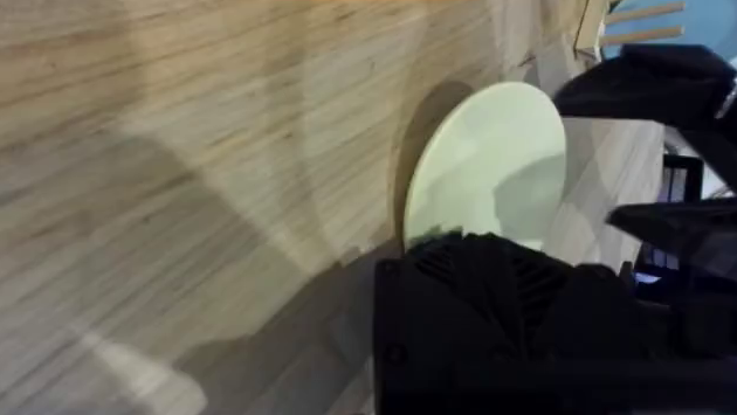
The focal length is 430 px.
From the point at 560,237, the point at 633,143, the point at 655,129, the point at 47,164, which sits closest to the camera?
the point at 47,164

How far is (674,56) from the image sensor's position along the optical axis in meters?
0.24

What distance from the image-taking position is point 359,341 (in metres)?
0.17

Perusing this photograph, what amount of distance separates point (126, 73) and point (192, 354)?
75mm

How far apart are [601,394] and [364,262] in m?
0.09

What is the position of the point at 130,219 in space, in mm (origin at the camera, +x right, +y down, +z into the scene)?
(-57, 3, 102)

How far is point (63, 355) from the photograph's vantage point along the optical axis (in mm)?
93

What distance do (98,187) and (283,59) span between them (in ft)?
0.21

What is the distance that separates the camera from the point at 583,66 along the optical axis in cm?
38.6

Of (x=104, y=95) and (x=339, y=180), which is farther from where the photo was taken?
(x=339, y=180)

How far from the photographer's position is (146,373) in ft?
0.35

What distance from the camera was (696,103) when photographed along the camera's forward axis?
240mm

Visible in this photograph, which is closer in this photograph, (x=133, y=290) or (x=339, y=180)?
(x=133, y=290)

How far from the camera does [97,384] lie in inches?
3.90

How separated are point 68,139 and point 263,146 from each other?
0.166 feet

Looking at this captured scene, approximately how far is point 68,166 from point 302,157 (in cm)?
6.7

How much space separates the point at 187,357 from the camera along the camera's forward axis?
0.381 feet

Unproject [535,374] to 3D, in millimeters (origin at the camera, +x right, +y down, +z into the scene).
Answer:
(41, 41, 104)

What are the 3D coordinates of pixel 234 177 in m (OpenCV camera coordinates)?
(-0.039, -0.009, 0.123)

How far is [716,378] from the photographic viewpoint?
0.10 m

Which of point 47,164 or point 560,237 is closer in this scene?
point 47,164

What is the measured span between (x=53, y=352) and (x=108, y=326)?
11 mm

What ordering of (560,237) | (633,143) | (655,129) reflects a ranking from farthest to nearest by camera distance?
(655,129) > (633,143) > (560,237)
